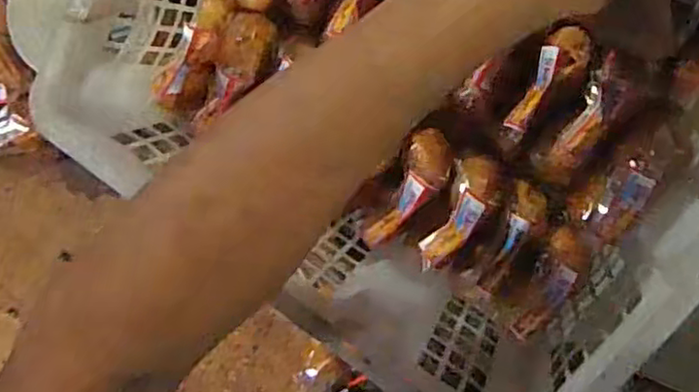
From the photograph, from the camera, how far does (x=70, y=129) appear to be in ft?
1.33

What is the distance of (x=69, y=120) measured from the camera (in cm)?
40.3

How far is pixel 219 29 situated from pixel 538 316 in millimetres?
264

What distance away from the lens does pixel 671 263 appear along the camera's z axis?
32.0 cm

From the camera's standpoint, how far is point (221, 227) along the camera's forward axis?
0.27m

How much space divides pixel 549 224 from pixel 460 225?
0.07 metres

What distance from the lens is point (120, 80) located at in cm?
42.0

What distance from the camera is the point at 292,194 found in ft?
0.89

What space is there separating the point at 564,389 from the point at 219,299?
0.625 feet

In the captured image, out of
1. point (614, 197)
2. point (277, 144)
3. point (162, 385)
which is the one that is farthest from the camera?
point (614, 197)

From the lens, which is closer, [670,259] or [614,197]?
[670,259]

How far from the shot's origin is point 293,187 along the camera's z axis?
271 millimetres

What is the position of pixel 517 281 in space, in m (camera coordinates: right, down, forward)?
(0.107, 0.054, 0.421)

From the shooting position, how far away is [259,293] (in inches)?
11.69

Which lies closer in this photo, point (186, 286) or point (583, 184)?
point (186, 286)

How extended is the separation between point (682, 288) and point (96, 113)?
13.34 inches

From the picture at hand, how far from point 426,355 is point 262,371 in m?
0.33

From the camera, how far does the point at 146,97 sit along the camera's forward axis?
437mm

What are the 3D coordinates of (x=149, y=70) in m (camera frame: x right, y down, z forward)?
(-0.125, -0.079, 0.432)

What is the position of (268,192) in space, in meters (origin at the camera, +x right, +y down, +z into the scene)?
(-0.032, -0.001, 0.268)

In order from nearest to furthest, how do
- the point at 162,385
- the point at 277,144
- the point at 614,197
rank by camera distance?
the point at 277,144
the point at 162,385
the point at 614,197

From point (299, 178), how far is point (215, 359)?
1.512ft

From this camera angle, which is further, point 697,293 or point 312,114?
point 697,293
